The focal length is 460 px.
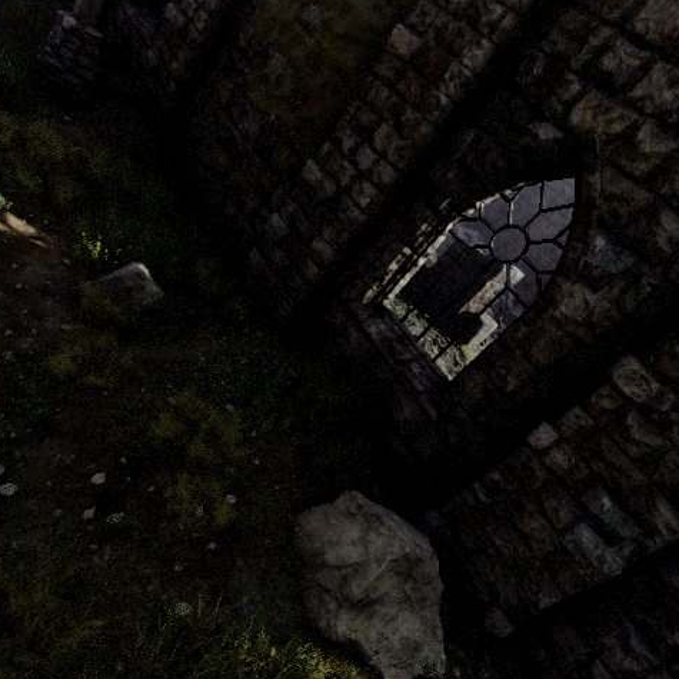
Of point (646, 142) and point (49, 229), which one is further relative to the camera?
point (49, 229)

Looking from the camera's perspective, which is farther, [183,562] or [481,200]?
[481,200]

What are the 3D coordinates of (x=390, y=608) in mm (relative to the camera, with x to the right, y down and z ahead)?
(475, 2449, 4234)

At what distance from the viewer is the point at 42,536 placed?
3.47 metres

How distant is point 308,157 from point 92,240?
3.28 metres

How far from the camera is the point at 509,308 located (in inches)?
644

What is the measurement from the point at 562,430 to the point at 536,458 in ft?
1.25

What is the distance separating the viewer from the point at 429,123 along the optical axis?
5.32m

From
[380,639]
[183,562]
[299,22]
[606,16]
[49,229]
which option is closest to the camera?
[183,562]

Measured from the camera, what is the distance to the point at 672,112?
4101 mm

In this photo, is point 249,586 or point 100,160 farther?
point 100,160

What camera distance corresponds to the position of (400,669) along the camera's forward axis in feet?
13.2

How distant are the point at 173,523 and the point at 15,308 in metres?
3.10

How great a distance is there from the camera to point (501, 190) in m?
5.40

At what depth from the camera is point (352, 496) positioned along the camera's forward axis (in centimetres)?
466

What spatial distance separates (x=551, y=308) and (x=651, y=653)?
332 centimetres

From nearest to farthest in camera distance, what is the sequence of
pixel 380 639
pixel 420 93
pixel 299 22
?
1. pixel 380 639
2. pixel 420 93
3. pixel 299 22

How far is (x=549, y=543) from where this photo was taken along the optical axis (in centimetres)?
446

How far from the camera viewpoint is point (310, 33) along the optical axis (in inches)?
274

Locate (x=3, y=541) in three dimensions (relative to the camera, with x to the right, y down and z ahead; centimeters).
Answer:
(-242, 145, 338)

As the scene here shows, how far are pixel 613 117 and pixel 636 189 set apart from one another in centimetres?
77

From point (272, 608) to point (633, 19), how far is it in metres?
6.34

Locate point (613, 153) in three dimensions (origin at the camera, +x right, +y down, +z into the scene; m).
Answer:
(2.70, -1.83, 4.40)
